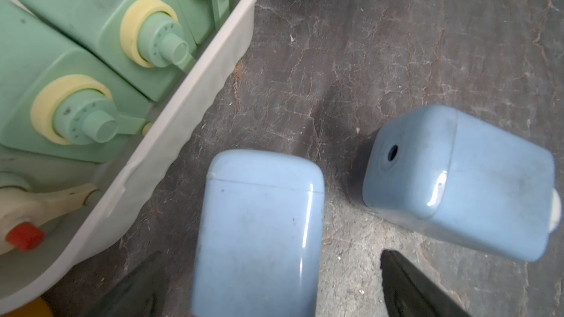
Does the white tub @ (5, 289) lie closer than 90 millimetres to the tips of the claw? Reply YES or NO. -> NO.
